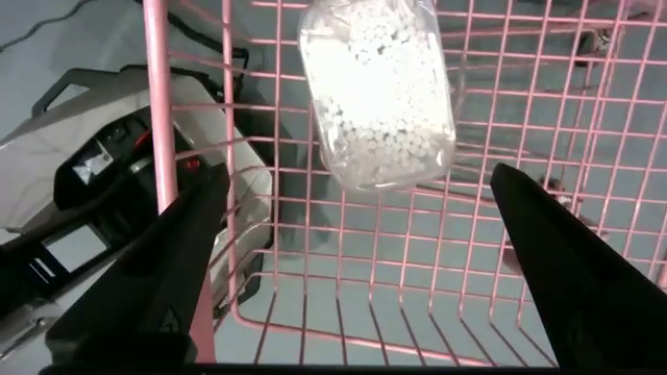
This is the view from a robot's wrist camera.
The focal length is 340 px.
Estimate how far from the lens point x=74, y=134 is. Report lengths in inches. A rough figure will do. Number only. 27
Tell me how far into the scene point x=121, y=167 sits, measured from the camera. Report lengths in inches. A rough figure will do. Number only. 30
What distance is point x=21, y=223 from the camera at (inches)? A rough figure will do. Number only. 32
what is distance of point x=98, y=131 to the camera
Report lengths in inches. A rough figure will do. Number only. 29
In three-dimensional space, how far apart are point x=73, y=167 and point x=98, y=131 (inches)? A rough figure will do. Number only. 4
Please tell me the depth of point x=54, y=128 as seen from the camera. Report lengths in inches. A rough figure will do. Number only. 27
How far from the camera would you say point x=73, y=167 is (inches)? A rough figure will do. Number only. 31
